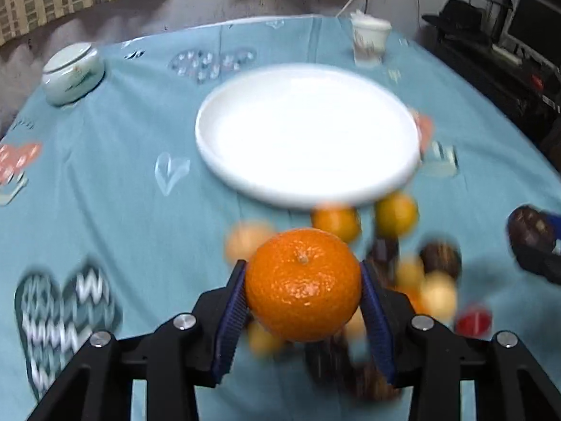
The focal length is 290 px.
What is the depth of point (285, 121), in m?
0.36
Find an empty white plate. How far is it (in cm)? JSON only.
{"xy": [307, 131], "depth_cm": 35.2}
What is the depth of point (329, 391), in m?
0.17
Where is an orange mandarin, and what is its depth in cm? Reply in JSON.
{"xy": [302, 289], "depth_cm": 9.4}
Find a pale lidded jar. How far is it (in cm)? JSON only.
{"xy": [73, 72], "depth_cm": 37.2}
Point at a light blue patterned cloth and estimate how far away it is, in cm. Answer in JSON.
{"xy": [87, 184], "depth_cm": 28.0}
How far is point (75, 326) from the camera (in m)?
0.18
